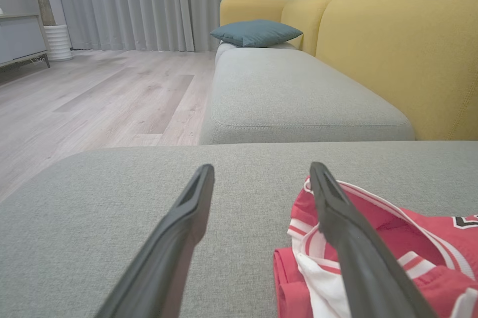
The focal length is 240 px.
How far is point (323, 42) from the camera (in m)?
1.399
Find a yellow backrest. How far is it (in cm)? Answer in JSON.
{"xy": [460, 48], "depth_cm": 54.5}
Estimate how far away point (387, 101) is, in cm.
79.9
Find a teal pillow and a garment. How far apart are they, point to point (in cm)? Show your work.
Teal pillow: at (259, 33), depth ≈ 155.6 cm
Garment: at (433, 255), depth ≈ 16.0 cm
Gap in the image plane ≈ 83.4 cm
Depth gap = 155.6 − 16.0 = 139.6 cm
Total distance = √(gap in the image plane² + depth gap²) = √(83.4² + 139.6²) = 162.6 cm
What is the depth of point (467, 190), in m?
0.302
